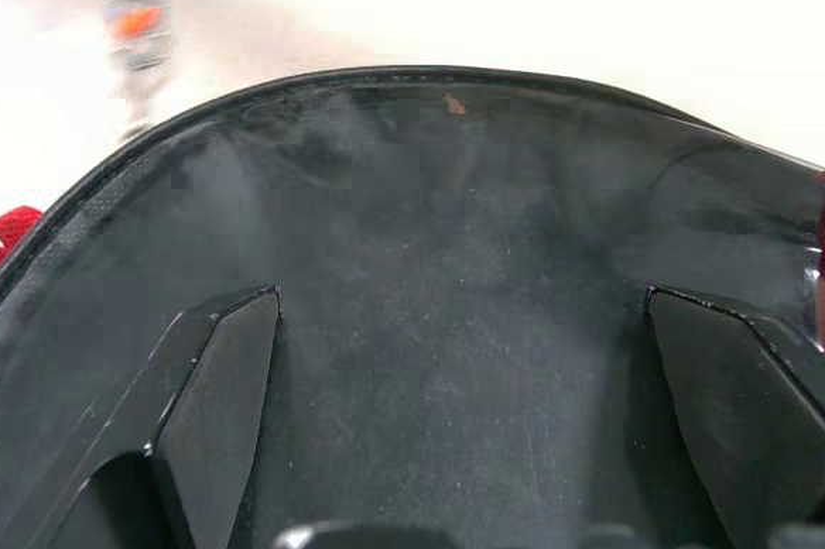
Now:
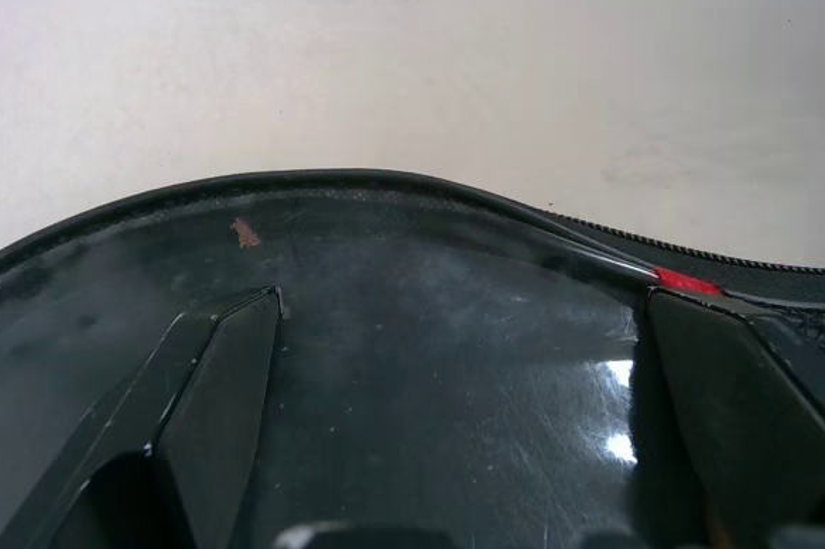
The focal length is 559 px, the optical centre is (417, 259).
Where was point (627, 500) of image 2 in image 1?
moved
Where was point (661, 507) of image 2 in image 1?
on the gripper
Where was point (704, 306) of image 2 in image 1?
on the gripper
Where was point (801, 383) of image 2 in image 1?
on the gripper
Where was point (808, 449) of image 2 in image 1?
on the gripper
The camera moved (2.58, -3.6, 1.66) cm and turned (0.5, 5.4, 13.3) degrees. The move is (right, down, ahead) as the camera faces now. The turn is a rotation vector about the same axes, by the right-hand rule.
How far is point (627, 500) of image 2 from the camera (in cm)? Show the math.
In image 1: it moved, so can't triangulate
Depth by eye: about 8.7 cm
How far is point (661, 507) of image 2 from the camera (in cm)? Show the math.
In image 1: it moves with the camera, so can't triangulate
Depth by eye: about 8.6 cm
